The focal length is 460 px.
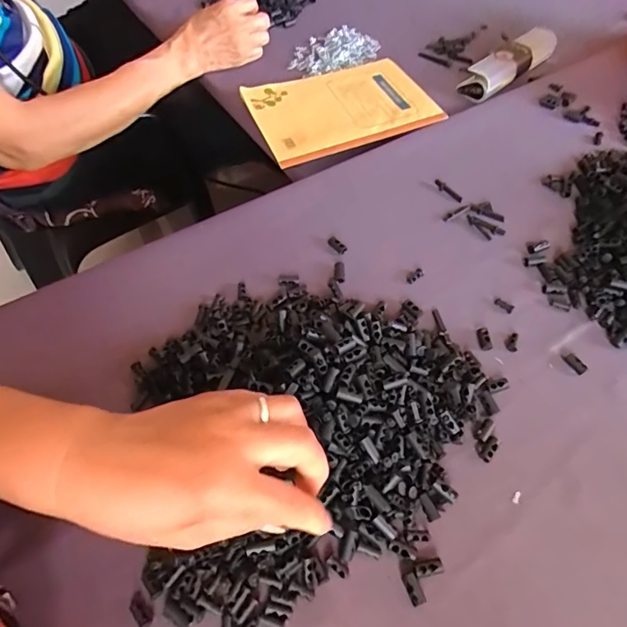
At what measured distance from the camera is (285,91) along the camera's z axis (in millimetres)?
572

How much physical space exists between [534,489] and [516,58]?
54.5 cm

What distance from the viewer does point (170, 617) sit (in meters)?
0.275

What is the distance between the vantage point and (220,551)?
291 mm

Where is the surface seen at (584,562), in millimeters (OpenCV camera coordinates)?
(177, 162, 299)

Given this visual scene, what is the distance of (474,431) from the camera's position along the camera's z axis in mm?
342

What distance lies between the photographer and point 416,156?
0.498 meters

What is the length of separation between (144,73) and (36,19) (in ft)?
0.695

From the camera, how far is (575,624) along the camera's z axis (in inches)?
11.09

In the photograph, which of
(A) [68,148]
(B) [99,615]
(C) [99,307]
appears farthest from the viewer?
(A) [68,148]

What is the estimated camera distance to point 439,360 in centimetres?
35.9

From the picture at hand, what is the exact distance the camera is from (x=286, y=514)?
0.241 meters

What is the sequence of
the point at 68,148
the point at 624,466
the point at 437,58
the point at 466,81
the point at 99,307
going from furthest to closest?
the point at 437,58
the point at 466,81
the point at 68,148
the point at 99,307
the point at 624,466

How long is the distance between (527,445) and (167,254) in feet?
1.108

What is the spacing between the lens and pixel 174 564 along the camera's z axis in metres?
0.286

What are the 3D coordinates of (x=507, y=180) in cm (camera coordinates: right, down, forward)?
(20.7, -14.2, 49.1)

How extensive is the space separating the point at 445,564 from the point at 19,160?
0.578 metres

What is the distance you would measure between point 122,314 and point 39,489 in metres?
0.215

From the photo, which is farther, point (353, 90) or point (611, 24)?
point (611, 24)

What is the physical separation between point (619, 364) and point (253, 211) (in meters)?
0.349

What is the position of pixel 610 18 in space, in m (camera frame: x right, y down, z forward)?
(0.466, -0.462, 0.718)

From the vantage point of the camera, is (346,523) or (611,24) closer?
(346,523)

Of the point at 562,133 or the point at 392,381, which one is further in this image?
the point at 562,133
